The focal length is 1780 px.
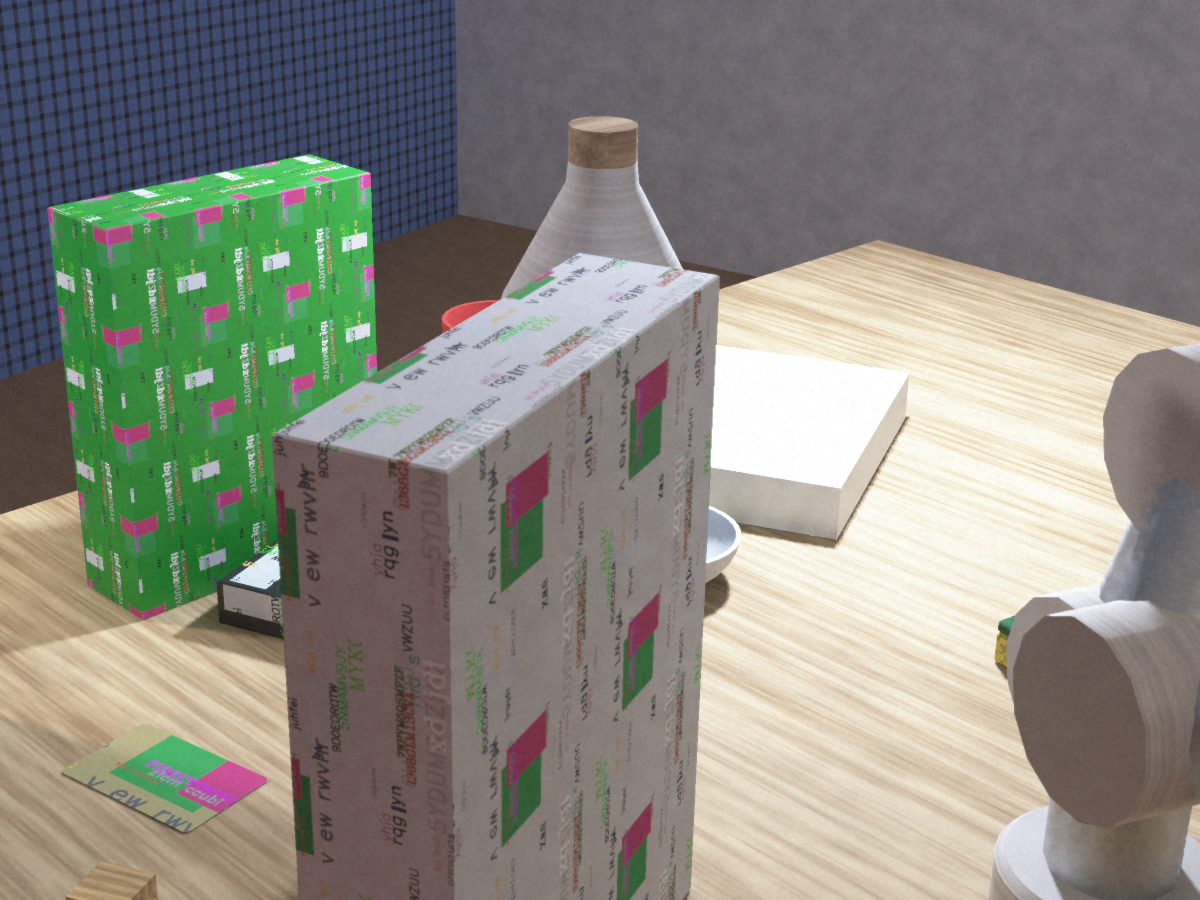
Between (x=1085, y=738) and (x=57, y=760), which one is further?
(x=57, y=760)

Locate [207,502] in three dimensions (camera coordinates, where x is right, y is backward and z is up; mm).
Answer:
(-221, -1003, -30)

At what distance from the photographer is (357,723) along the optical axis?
0.550 m

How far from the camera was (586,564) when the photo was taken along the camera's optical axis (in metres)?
0.605

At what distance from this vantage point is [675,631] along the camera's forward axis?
70.1 cm

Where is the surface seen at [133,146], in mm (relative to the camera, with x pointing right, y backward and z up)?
(-1036, -3961, 674)

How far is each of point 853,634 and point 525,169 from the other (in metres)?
3.968

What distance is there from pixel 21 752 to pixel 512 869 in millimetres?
374

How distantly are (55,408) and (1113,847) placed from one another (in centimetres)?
323.6

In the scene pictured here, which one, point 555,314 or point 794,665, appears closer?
point 555,314

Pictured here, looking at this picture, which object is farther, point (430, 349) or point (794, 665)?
point (794, 665)

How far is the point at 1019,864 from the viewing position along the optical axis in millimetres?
746

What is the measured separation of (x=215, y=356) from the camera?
97.7 cm

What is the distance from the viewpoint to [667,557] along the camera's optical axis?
0.677m

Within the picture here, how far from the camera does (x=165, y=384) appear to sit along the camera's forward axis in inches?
37.74

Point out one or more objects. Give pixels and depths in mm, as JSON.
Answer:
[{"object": "card", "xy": [165, 777], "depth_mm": 853}]

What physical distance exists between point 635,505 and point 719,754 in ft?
0.925

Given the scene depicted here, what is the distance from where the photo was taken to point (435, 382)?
1.848ft
